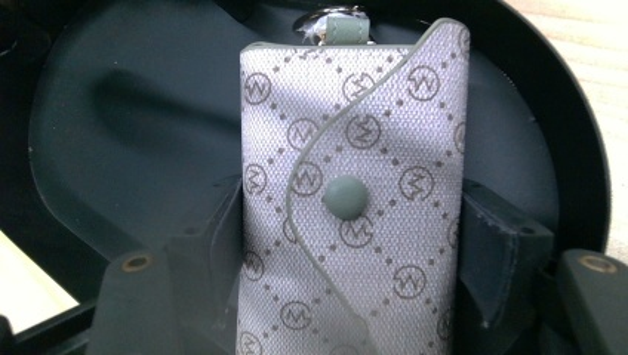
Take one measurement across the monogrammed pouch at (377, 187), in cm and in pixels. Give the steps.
Real size ≈ 5.5 cm
Endpoints: (242, 185), (460, 189)
Apparent size = √((460 − 242)² + (189 − 185)²) = 218 px
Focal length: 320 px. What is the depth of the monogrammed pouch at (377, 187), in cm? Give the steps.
Depth = focal length × real size ÷ apparent size = 320 × 5.5 ÷ 218 = 8.1 cm
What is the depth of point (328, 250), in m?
0.081
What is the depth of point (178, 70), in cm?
16.1
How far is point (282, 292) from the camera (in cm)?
8.4
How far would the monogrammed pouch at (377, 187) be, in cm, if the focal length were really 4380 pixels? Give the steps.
Depth = focal length × real size ÷ apparent size = 4380 × 5.5 ÷ 218 = 110.5 cm
